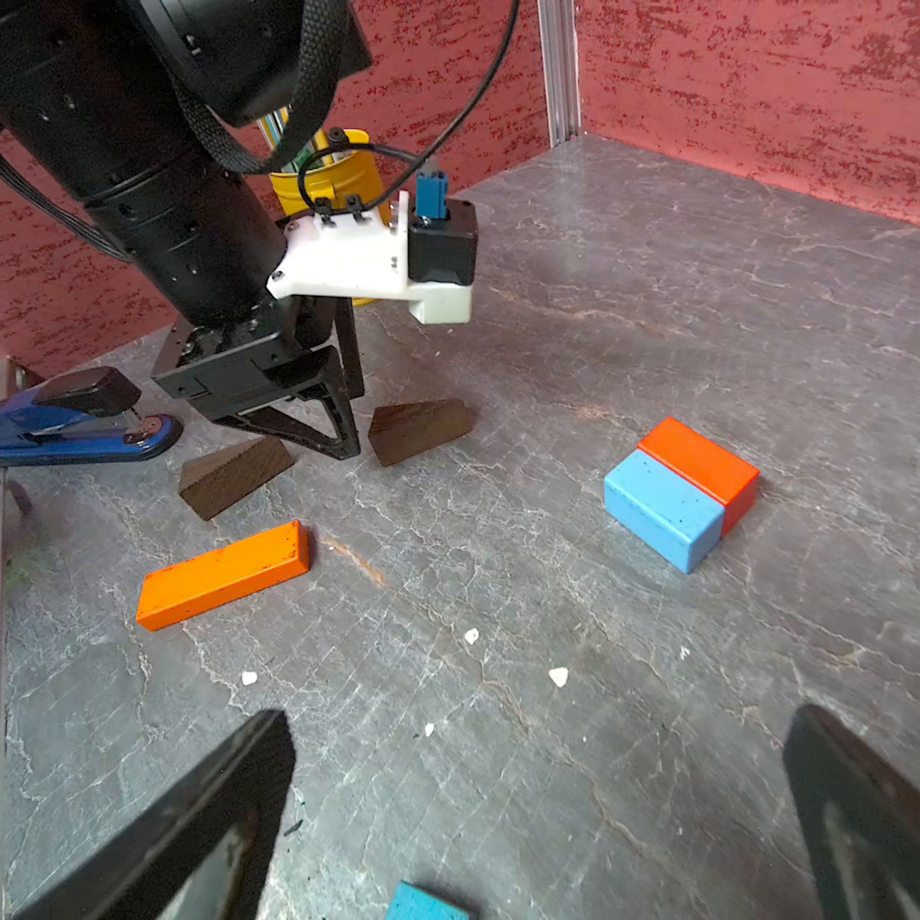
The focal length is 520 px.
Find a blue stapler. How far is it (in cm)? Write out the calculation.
Location: (71, 419)
Opposite edges: (69, 372), (73, 463)
Size in pixels = √((73 − 69)² + (463 − 372)²) = 91 px
True size ≈ 6.8 cm
Distance = focal length × true size / size in pixels = 520 × 6.8 / 91 = 38.9 cm
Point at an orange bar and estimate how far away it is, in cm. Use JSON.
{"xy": [194, 586], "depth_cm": 28.9}
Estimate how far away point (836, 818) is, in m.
0.080
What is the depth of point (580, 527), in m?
0.296
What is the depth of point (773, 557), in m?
0.267
